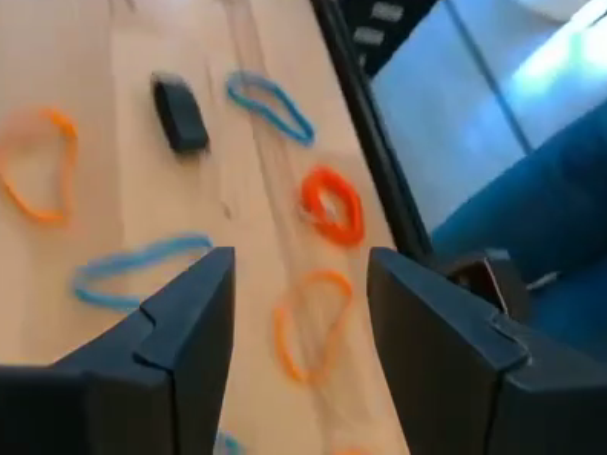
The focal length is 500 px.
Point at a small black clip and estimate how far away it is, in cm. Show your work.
Pixel: (180, 114)
Edge pixels: (159, 120), (198, 106)
Size in the image = √((198 - 159)² + (120 - 106)²) = 41 px
True size ≈ 2.6 cm
Distance from the camera = focal length × true size / size in the image = 500 × 2.6 / 41 = 31.7 cm
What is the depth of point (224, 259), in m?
0.097
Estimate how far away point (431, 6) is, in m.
0.647
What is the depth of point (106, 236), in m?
0.266
